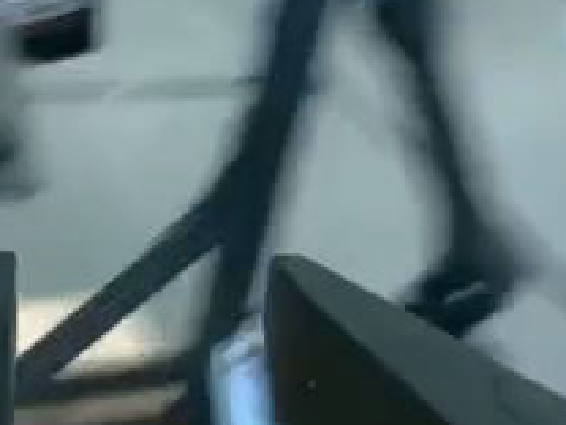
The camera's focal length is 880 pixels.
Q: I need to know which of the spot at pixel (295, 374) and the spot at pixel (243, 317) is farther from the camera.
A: the spot at pixel (243, 317)
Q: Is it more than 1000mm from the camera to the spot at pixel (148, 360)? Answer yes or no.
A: no
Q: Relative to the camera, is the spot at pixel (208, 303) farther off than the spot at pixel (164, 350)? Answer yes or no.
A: no
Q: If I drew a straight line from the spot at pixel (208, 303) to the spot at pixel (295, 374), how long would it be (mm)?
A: approximately 593mm
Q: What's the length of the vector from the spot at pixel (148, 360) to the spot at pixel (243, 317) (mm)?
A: approximately 136mm
